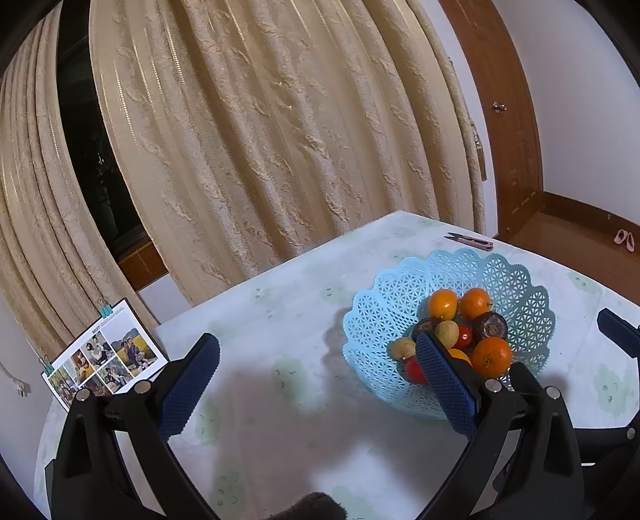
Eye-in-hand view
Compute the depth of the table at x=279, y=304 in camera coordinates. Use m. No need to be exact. 0.41
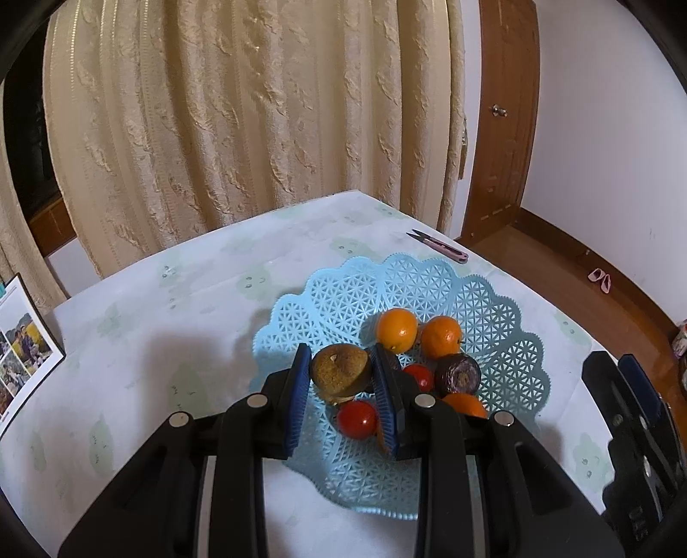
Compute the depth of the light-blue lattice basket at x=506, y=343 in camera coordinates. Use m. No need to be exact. 0.18
